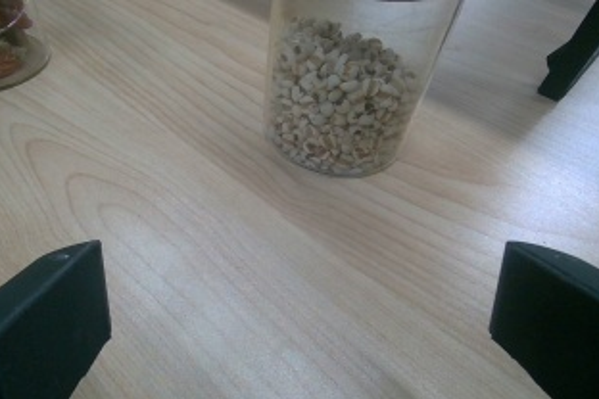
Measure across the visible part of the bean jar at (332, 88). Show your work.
Real size ≈ 7.3 cm
Edge pixels: (265, 88), (425, 88)
Size in the image = 425 - 265 = 160 px
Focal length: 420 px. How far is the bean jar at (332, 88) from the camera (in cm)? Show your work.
Distance = focal length × real size / size in the image = 420 × 7.3 / 160 = 19.2 cm
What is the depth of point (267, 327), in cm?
15.4
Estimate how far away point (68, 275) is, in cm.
7.6
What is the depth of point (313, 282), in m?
0.168
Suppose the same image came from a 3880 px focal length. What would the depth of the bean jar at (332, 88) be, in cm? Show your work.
Distance = focal length × real size / size in the image = 3880 × 7.3 / 160 = 177.0 cm
